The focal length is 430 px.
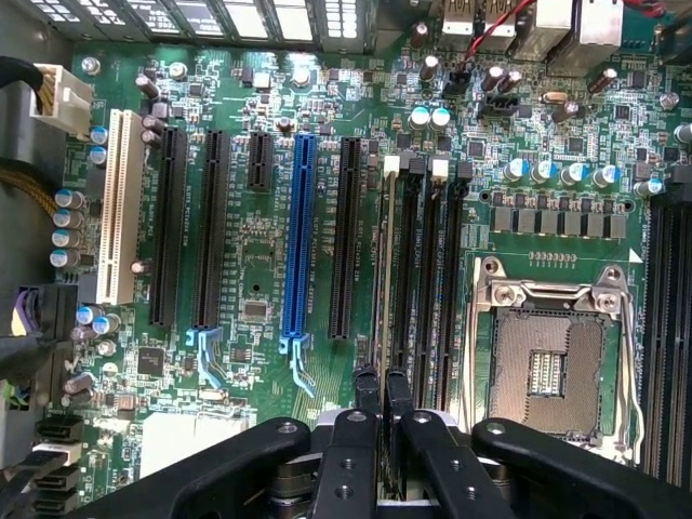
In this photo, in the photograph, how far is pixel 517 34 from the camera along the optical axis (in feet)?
0.608

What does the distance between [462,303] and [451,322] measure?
1.1 centimetres

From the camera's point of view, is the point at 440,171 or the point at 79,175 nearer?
the point at 440,171

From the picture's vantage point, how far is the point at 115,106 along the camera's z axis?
0.199 metres

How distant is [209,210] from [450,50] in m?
0.133

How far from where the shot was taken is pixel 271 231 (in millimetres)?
198

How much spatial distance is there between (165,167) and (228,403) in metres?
0.111

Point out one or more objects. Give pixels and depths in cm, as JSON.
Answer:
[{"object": "ram", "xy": [385, 269], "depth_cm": 19.4}, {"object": "pale latch", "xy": [391, 164], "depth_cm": 17.9}, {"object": "open processor socket", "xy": [545, 362], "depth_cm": 19.3}]

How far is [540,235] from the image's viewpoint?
19.4 centimetres

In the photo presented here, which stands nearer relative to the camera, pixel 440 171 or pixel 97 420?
pixel 440 171

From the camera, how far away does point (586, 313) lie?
0.191 meters

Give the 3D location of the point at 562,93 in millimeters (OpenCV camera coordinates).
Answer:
(100, -78, 193)

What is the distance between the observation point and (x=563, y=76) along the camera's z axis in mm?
196

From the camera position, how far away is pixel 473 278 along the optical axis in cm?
19.3

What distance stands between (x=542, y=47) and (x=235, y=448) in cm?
19.6

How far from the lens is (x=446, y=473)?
0.082 m

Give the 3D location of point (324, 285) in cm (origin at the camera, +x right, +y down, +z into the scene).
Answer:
(-0.9, 1.0, 19.7)
